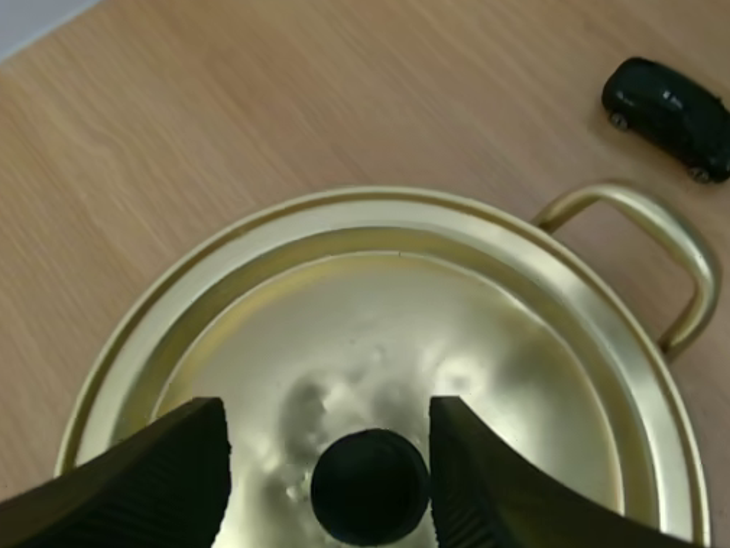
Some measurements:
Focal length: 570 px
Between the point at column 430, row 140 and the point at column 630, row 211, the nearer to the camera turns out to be the point at column 630, row 211.
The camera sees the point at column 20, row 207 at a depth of 270 mm.
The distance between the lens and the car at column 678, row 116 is 232 mm.
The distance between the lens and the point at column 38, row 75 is 295 mm.
